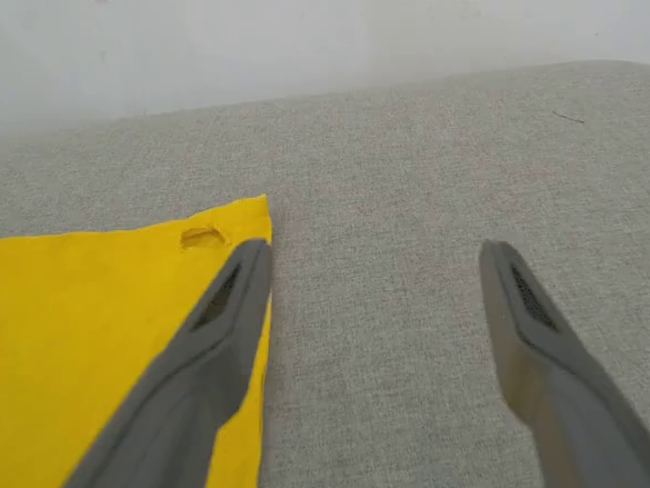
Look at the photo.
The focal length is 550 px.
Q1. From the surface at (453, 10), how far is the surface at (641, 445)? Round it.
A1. 19 inches

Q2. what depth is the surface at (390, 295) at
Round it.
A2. 10 inches

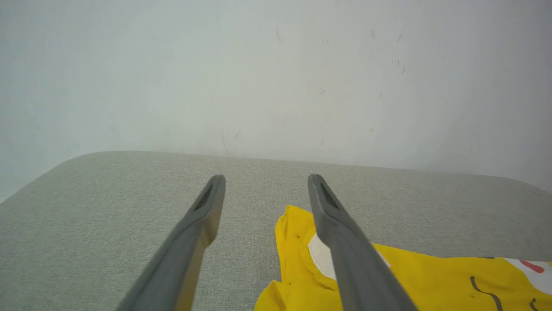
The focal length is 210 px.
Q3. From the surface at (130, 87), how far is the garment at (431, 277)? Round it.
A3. 26 inches

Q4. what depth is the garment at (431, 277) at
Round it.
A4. 8 inches

